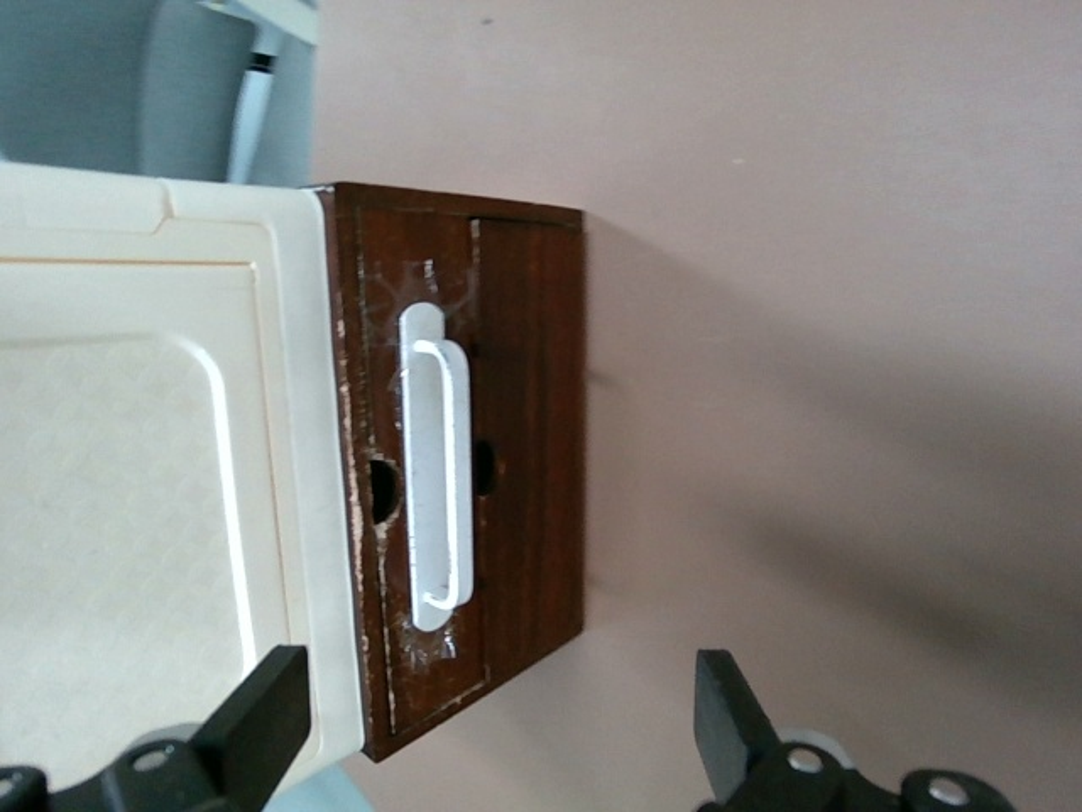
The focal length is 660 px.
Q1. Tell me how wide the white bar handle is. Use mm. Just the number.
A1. 43

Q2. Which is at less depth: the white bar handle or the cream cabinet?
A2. cream cabinet

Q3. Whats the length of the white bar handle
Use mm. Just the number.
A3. 207

